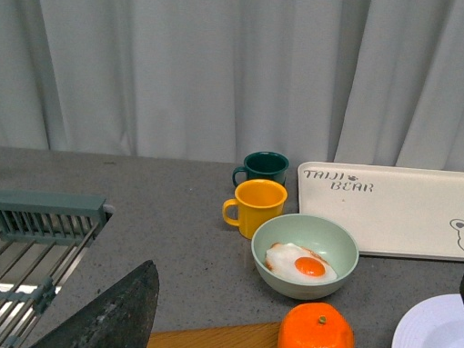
The off-center distance of the orange from the gripper centerline is 0.028 metres right.
The remaining forward travel before the fingers are even with the orange is 0.147 metres.
In the gripper frame, the vertical correction needed to align with the orange is 0.198 metres down.
